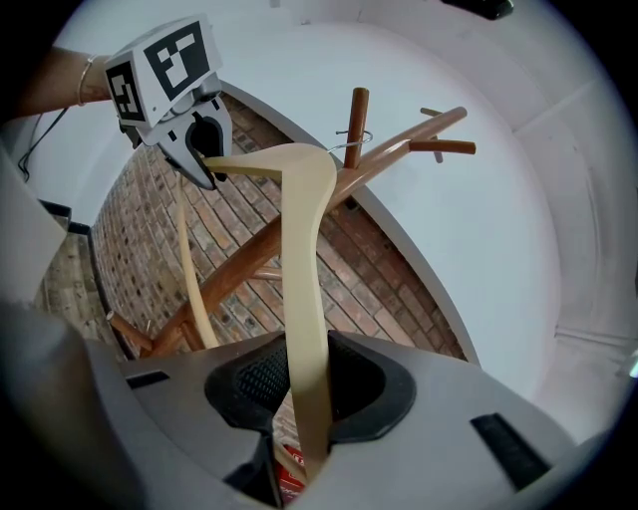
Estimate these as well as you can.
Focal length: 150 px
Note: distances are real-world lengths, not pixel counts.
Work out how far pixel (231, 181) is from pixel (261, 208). 16.9 centimeters
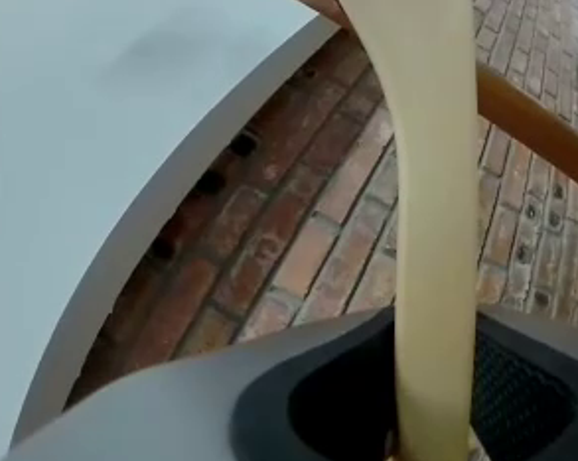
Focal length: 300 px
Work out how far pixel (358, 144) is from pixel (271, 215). 18.0 centimeters
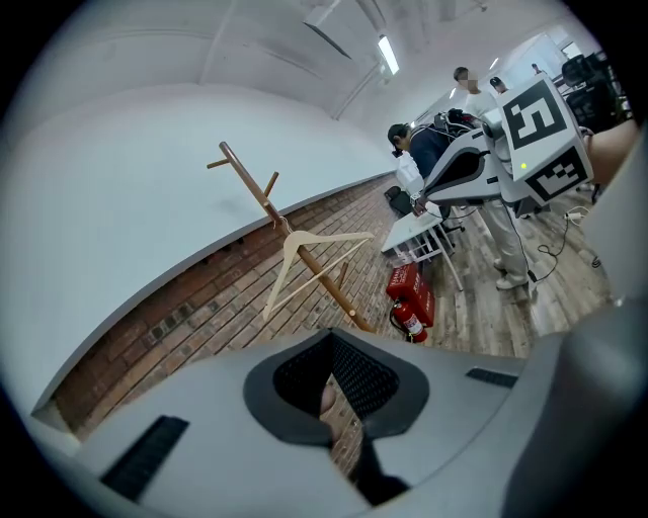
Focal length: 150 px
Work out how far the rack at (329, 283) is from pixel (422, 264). 192.0 centimeters
